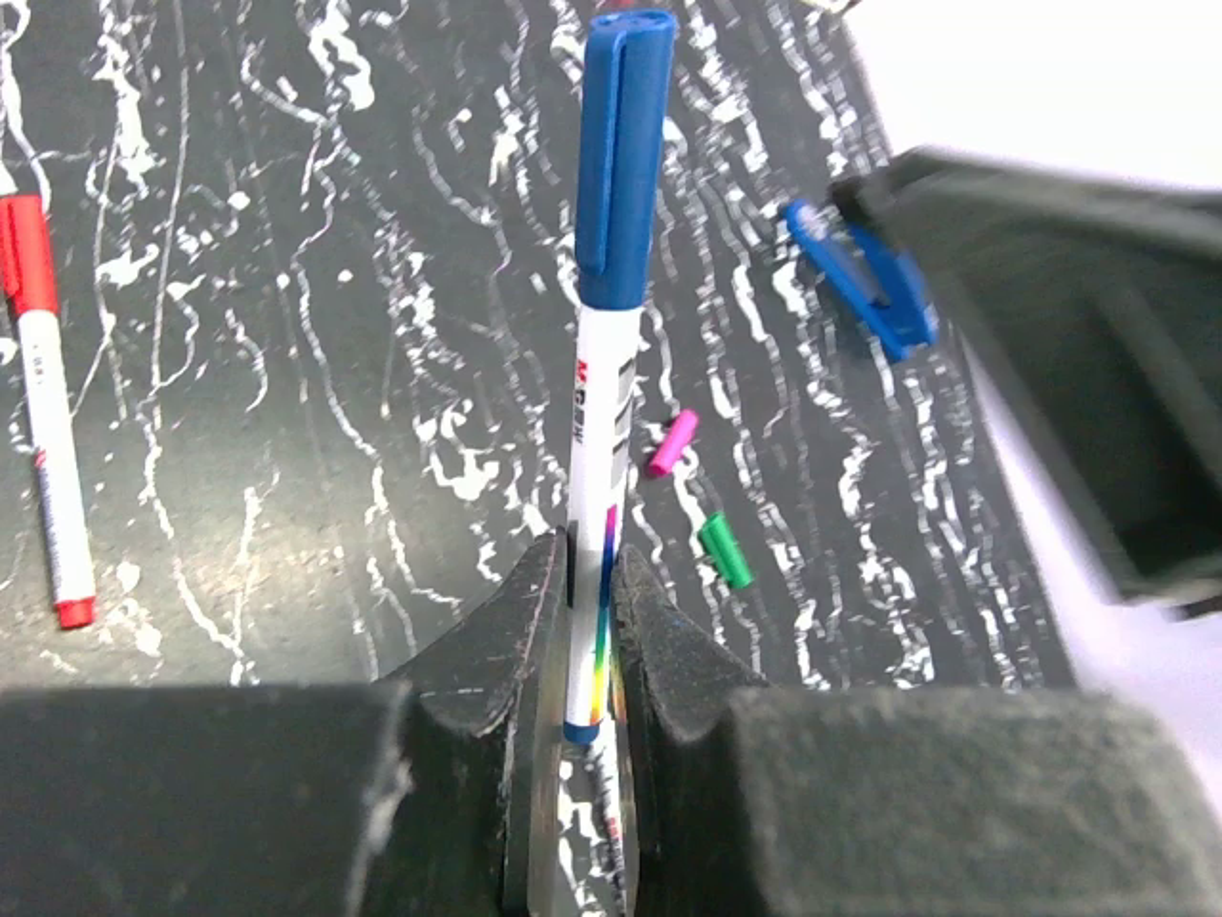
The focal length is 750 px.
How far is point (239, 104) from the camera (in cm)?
30.9
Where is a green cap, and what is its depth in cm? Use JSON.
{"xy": [718, 543], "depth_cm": 40.2}
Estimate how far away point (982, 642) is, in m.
0.56
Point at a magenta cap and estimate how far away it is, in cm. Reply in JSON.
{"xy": [680, 434], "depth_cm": 40.3}
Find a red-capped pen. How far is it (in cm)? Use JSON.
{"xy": [41, 319], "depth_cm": 23.7}
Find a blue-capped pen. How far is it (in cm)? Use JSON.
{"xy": [631, 48], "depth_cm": 10.1}
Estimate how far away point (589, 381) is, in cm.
12.5
